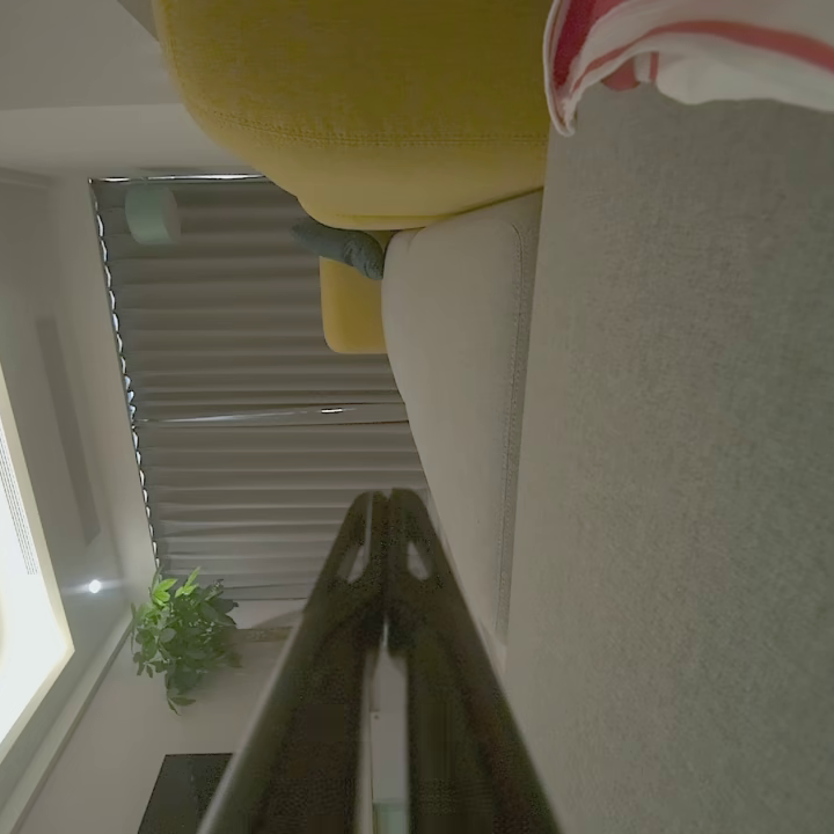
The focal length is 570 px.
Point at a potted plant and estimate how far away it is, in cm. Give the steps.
Pixel: (182, 627)
Opposite edges: (150, 590), (212, 669)
Span in the image = √((212 − 150)² + (669 − 590)²) = 100 px
Real span ≈ 65.8 cm
Depth = focal length × real span / span in the image = 570 × 65.8 / 100 = 375.1 cm
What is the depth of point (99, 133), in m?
2.025
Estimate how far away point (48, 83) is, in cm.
157.7
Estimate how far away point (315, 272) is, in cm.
359.1
